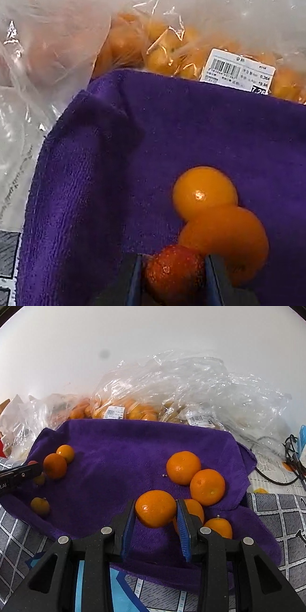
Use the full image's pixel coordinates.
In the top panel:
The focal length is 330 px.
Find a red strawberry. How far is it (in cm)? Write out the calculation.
Position in the image: (175, 274)
Opposite edges: (144, 264), (199, 286)
Apparent span = √((199 - 144)² + (286 - 264)²) = 59 px
Physical span ≈ 2.0 cm
Depth = focal length × physical span / apparent span = 330 × 2.0 / 59 = 11.2 cm
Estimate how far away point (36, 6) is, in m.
0.208
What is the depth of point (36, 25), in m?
0.203
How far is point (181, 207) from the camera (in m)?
0.162
